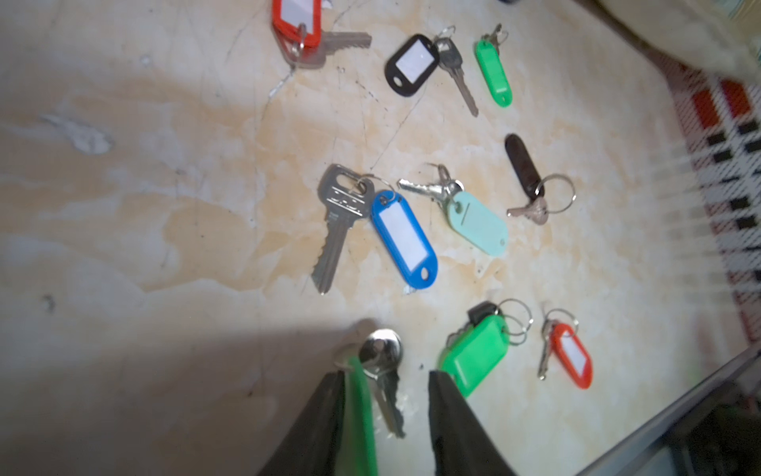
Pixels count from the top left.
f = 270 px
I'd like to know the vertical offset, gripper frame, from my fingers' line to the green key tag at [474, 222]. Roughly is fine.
up by 23 mm

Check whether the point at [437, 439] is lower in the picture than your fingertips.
yes

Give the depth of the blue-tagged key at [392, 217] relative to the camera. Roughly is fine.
126 mm

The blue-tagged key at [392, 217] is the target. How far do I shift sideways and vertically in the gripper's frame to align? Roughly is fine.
right by 4 mm, up by 38 mm

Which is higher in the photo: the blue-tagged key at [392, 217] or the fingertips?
the blue-tagged key at [392, 217]

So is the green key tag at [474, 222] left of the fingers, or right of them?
right

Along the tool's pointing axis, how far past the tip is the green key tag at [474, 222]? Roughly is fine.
81 mm

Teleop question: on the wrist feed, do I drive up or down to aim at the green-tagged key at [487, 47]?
up

